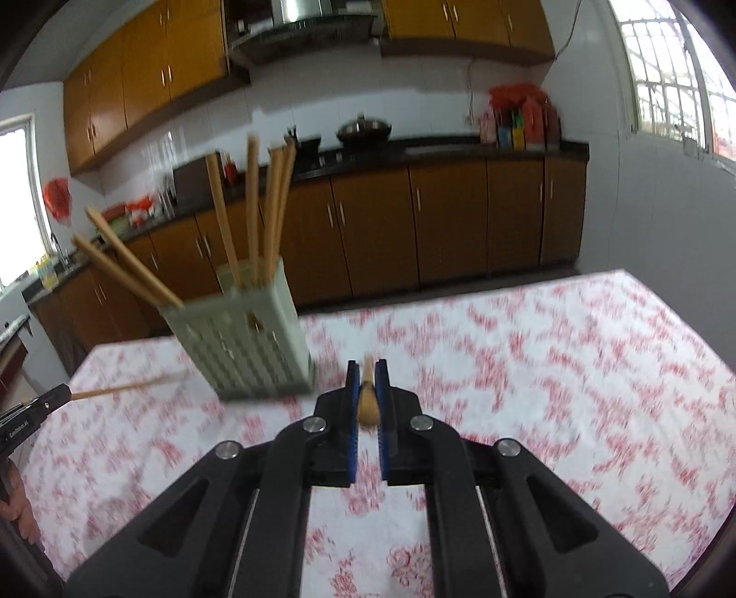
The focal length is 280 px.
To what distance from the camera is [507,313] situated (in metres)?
0.38

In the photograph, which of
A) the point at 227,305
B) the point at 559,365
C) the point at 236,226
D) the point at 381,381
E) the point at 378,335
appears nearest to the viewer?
the point at 381,381

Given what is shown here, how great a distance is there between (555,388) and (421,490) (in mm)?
182

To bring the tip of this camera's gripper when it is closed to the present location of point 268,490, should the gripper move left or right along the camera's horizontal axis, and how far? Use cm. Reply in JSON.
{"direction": "left", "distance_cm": 2.4}

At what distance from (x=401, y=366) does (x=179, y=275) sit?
1640 mm

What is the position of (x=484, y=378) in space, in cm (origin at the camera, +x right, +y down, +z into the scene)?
(13.1, 8.7, 28.8)

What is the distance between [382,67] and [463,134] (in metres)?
0.72

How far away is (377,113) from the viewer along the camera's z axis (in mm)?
1560

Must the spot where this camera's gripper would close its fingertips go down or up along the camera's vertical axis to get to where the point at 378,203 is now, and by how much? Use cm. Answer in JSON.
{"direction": "up", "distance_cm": 51.5}

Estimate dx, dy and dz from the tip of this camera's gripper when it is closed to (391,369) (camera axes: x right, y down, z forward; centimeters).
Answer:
(2.8, 4.5, 19.6)

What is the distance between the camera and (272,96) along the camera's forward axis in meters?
1.44

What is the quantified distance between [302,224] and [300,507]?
1.42 meters

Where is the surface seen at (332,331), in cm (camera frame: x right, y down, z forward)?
(-4.9, 4.5, 40.0)

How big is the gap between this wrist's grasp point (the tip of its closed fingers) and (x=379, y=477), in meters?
0.14

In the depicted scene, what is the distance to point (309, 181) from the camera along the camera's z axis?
4.131 ft

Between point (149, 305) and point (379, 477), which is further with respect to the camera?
point (149, 305)

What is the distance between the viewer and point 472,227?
1.42 meters

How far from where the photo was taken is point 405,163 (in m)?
1.24

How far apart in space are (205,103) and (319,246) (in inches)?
56.20

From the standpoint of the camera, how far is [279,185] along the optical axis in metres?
0.17

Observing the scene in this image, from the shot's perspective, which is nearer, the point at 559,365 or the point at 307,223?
the point at 559,365

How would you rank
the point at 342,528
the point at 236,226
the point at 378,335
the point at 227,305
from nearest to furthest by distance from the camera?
the point at 342,528, the point at 227,305, the point at 378,335, the point at 236,226

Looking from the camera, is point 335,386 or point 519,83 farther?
point 519,83

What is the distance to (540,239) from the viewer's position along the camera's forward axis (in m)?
1.46

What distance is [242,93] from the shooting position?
1398 mm

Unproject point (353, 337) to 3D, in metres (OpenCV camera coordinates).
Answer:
(-0.019, 0.051, 0.383)

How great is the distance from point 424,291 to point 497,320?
4.150ft
